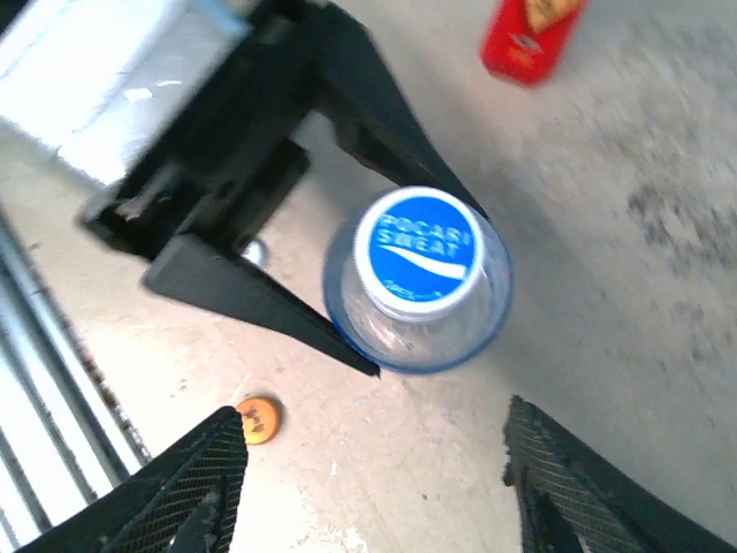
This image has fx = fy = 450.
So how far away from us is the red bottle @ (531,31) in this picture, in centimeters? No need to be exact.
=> about 32cm
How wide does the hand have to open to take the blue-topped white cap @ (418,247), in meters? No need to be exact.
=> about 0.03m
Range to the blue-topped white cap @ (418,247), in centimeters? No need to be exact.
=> about 10cm
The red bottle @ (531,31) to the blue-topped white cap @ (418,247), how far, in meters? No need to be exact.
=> about 0.29m
